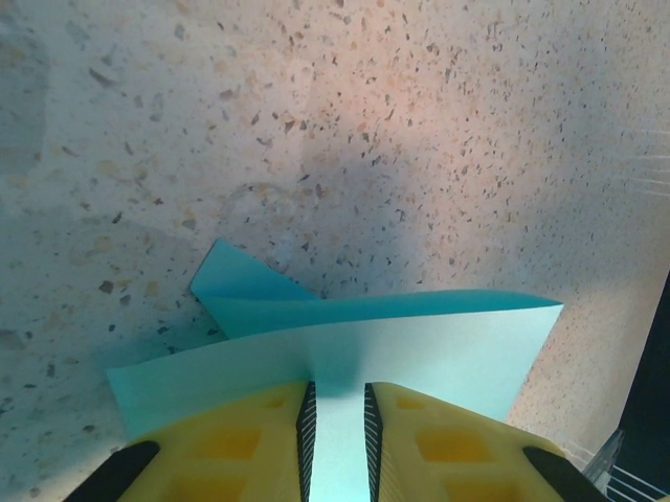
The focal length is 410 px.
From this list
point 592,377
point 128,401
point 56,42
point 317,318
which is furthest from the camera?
point 592,377

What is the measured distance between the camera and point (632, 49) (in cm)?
23.8

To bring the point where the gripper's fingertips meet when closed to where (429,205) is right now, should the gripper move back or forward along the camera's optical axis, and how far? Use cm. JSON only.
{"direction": "forward", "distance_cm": 4.8}

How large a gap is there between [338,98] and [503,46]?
0.082 metres

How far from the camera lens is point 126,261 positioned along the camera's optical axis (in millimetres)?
79

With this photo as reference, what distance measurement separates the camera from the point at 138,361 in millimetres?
85

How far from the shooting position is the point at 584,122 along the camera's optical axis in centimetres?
21.6

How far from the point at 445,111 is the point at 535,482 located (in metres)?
0.111

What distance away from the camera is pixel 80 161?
2.74 inches

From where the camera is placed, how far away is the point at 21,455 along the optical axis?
0.075m

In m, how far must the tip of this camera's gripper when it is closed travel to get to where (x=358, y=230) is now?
0.049

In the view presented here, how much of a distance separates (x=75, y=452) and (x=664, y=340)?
28.04 inches

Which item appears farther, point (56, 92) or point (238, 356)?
point (238, 356)

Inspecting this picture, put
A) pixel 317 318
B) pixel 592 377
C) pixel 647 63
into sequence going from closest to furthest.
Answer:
1. pixel 317 318
2. pixel 647 63
3. pixel 592 377

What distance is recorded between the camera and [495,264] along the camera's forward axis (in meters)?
0.187

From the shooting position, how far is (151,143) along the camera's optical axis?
77 millimetres

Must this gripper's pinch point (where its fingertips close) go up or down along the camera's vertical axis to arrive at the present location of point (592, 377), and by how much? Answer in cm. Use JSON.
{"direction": "down", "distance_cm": 8.7}

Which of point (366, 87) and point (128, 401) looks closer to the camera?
point (128, 401)

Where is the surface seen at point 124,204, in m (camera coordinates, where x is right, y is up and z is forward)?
(-0.040, 0.009, 0.076)

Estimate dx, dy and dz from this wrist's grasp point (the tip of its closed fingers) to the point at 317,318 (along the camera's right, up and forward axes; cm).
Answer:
(-0.6, 1.7, 1.3)

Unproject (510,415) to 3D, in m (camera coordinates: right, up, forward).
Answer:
(0.111, -0.104, 0.255)

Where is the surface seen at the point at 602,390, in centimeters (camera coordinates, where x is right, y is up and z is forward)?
(29.4, -15.4, 44.2)

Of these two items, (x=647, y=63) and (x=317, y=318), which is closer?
(x=317, y=318)

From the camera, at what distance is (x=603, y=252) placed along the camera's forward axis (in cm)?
30.5

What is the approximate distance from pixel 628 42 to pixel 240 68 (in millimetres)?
250

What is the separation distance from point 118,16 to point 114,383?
0.069m

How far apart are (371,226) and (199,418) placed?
73 mm
